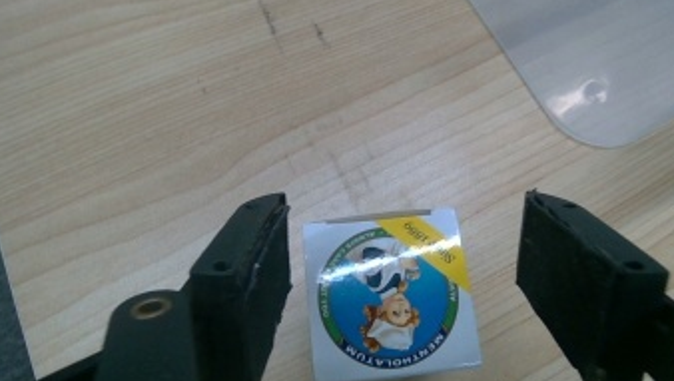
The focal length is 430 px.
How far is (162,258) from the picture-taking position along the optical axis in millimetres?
182

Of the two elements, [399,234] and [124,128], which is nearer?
[399,234]

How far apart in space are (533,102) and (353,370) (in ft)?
0.502

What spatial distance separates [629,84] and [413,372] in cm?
18.0

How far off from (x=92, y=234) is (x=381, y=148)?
129mm

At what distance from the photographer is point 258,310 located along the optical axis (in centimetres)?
7.9

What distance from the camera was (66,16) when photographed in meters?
0.221

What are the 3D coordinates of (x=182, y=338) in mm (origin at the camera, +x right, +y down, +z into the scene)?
(-22, 21, 61)

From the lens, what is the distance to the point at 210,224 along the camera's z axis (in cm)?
18.6

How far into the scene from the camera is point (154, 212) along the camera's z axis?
0.618 ft

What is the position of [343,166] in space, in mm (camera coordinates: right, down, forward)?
(3, -11, 193)

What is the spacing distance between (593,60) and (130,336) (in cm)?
22.7

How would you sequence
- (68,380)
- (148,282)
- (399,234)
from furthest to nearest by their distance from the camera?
(148,282) > (399,234) > (68,380)

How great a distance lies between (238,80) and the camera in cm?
20.7

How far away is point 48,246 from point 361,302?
0.146 metres

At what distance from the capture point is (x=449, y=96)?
0.201 meters

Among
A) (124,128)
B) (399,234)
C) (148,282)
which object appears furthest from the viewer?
(124,128)

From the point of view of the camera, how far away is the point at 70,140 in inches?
7.86

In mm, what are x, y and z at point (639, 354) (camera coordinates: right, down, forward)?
(51, 28, 70)

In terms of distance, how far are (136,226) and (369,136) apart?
108 mm

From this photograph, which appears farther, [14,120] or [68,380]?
[14,120]

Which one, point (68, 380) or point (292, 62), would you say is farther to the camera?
point (292, 62)

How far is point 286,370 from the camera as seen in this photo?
168 millimetres
